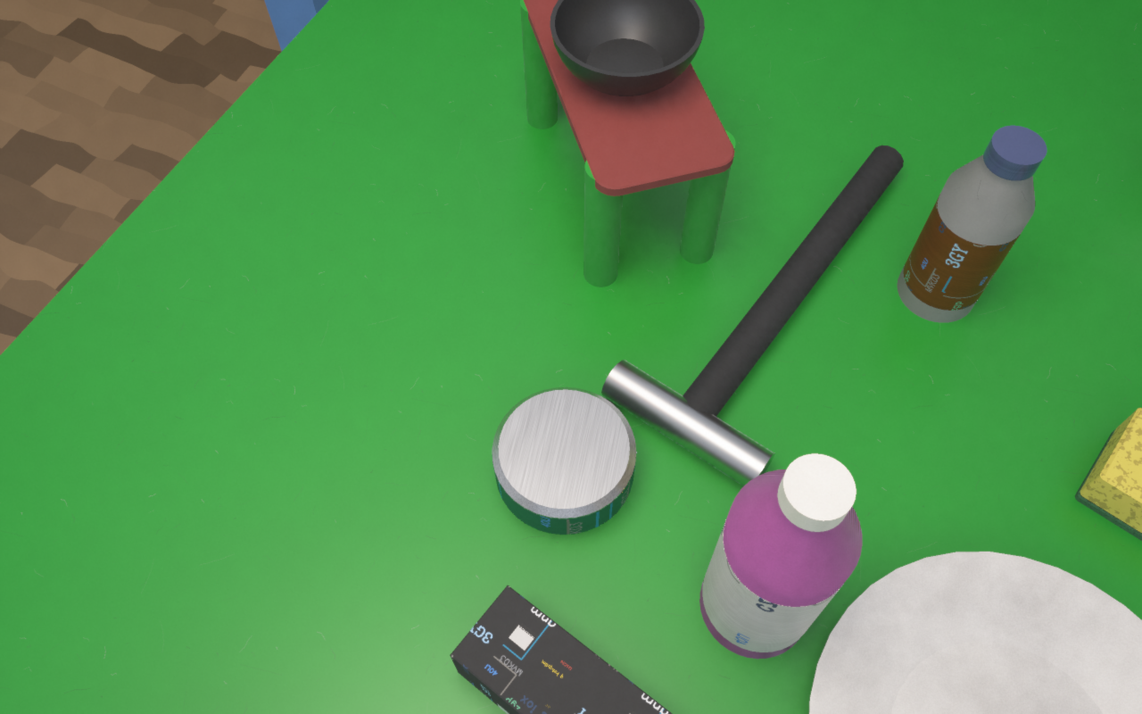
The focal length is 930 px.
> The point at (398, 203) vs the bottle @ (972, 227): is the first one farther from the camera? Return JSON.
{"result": true}
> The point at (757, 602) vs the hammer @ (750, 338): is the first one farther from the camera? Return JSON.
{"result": false}
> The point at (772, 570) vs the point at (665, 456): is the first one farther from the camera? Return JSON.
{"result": false}
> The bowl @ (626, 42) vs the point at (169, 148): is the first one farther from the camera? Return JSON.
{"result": false}
